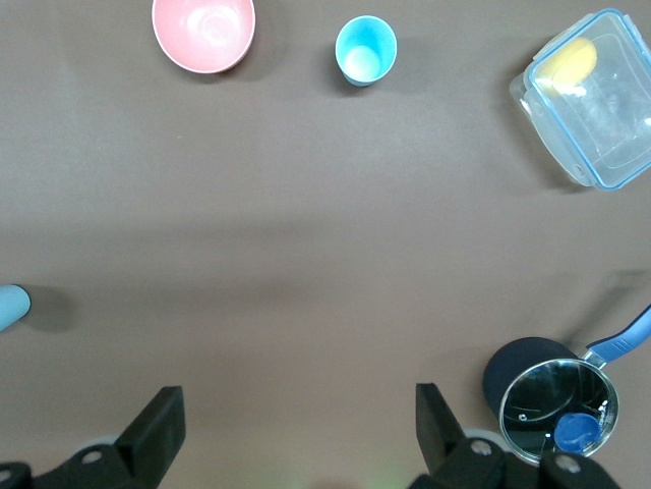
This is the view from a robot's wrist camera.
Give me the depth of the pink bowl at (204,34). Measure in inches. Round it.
roughly 22 inches

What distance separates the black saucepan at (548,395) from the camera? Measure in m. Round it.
roughly 0.60 meters

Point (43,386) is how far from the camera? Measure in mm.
roughly 676 millimeters

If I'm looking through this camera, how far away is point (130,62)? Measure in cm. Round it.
roughly 58 centimeters

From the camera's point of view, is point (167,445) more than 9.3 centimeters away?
yep

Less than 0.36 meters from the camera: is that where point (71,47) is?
nope

